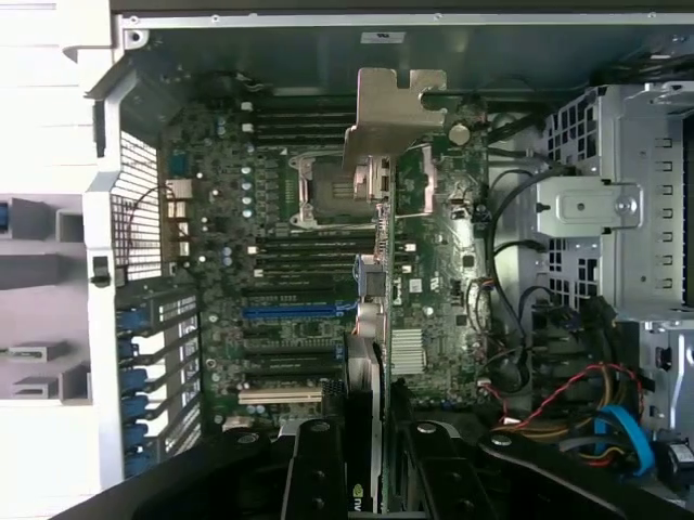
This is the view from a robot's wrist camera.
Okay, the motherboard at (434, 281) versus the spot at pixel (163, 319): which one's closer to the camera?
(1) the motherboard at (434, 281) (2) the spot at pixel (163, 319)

(2) the spot at pixel (163, 319)

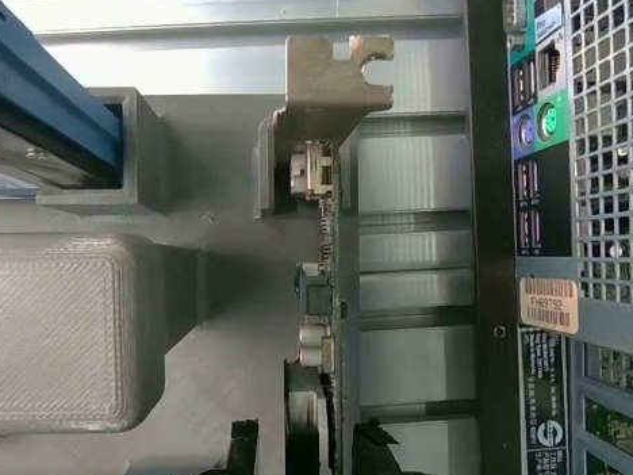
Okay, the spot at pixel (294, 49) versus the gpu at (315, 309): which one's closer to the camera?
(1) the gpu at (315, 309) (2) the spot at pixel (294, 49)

(2) the spot at pixel (294, 49)

